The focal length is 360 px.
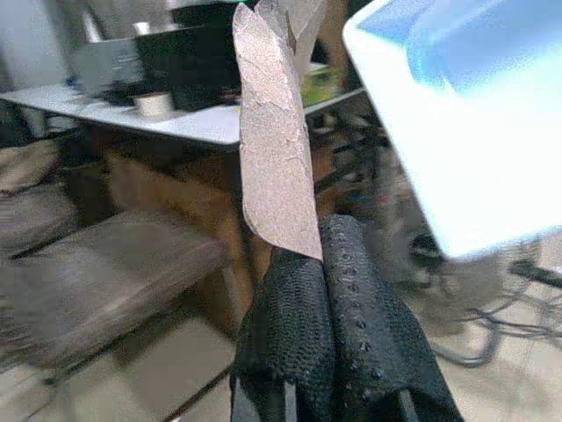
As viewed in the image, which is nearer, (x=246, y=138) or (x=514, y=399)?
(x=246, y=138)

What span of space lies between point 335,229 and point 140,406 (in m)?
1.150

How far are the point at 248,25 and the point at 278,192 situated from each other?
2.57 inches

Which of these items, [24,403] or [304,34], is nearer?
[304,34]

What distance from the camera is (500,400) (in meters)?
0.931

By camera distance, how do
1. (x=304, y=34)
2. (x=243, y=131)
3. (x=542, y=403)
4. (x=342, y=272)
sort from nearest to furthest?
(x=342, y=272), (x=243, y=131), (x=304, y=34), (x=542, y=403)

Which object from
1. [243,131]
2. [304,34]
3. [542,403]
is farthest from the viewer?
[542,403]

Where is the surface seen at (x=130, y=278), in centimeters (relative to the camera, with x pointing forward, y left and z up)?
(85.3, 36.1, -15.7)

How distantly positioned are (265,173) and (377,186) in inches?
40.57

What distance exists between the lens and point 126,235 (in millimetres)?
996

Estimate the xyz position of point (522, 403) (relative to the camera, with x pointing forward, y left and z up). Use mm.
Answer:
(922, -637, -498)

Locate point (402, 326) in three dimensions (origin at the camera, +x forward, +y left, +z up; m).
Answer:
(0.061, -0.021, -0.020)

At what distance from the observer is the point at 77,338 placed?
0.724m

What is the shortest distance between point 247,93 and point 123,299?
2.666 ft

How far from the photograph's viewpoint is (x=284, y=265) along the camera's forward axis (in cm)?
7.3

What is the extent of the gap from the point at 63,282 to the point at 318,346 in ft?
3.224

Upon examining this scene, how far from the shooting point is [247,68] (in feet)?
0.344

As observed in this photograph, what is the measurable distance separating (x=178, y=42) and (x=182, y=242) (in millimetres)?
507

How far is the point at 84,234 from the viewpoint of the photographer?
1023 mm

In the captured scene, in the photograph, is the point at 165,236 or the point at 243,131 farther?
the point at 165,236

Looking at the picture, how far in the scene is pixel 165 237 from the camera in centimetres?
96.8

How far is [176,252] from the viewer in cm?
90.9

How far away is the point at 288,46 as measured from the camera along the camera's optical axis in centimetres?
13.4
